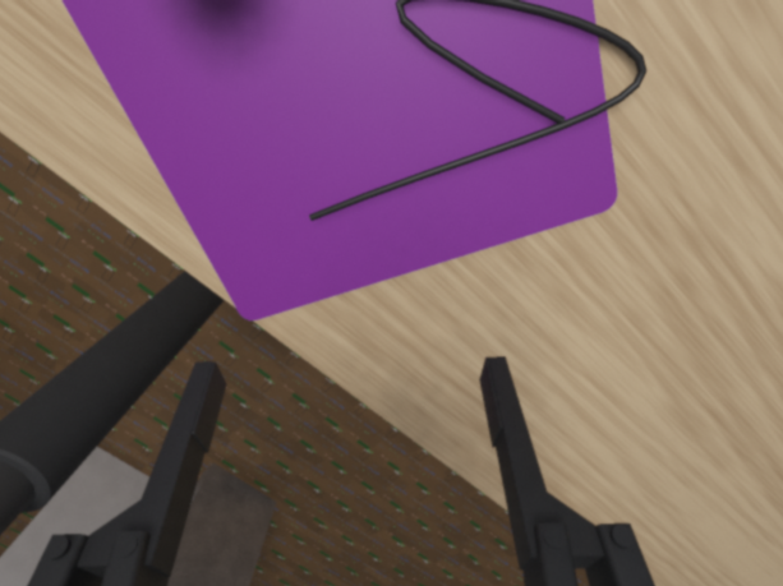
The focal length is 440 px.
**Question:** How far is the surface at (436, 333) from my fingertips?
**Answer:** 216 millimetres

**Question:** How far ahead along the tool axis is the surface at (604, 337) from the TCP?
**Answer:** 132 millimetres

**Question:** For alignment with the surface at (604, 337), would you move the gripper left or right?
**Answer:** right

